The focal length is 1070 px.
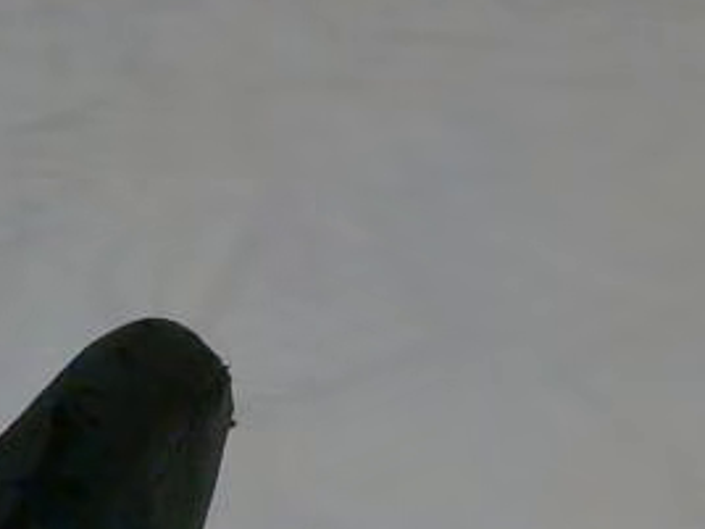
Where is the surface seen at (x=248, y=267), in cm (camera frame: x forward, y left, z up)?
(41.7, 3.9, -0.1)

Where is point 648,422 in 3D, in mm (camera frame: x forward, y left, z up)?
(335, -96, -51)

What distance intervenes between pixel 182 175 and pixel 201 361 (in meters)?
0.374

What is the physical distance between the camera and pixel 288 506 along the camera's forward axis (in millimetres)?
326

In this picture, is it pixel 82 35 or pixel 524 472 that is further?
pixel 82 35

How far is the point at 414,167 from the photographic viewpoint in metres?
0.459

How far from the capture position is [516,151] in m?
0.461

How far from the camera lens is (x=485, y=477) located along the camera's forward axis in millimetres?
326

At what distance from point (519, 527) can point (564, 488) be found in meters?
0.020

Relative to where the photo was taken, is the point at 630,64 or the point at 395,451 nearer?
the point at 395,451

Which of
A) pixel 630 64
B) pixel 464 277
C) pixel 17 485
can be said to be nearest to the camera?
pixel 17 485

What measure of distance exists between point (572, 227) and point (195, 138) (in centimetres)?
17.8

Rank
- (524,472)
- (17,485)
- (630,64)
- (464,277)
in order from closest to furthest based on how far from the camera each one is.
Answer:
(17,485) → (524,472) → (464,277) → (630,64)

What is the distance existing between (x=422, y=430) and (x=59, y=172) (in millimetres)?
219

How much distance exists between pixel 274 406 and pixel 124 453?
0.279m

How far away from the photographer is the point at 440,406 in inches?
13.82

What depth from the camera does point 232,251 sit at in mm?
425

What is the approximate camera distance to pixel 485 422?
13.53 inches

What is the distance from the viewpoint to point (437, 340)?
0.375 meters

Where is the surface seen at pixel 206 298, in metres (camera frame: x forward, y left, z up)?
(0.405, 0.053, -0.013)

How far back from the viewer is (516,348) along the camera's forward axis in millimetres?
368

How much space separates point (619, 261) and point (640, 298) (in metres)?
0.022

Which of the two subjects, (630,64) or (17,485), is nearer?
(17,485)
